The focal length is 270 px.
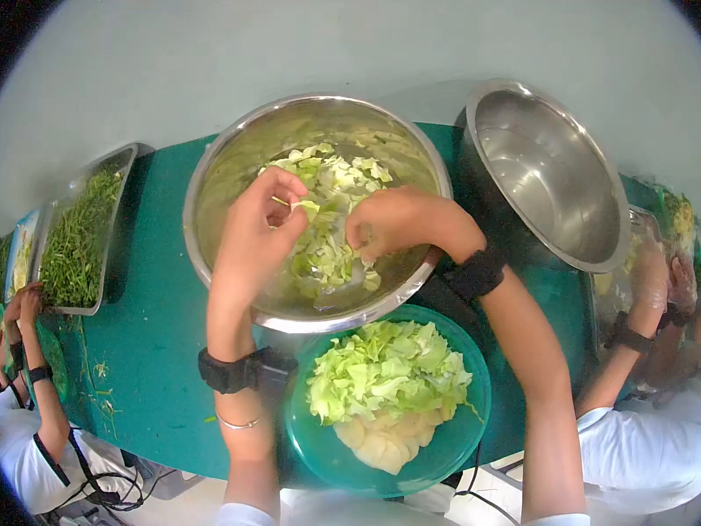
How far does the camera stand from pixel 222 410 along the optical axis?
9.31 inches

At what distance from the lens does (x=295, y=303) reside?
0.33 m

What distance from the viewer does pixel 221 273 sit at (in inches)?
7.69

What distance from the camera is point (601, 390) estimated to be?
0.880ft

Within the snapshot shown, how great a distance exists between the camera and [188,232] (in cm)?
25.6

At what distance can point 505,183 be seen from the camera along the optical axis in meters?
0.42

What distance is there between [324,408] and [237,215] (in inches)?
8.87

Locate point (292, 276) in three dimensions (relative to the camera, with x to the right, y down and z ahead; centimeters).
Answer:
(-7.2, 1.6, 33.3)

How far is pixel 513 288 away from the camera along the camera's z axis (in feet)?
0.70

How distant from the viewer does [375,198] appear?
28.0 cm

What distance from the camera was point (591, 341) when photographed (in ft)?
1.07

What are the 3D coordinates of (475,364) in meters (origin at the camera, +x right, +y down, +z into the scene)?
(0.145, 0.118, 0.276)

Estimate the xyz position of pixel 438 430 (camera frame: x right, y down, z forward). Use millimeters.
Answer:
(118, 228, 302)
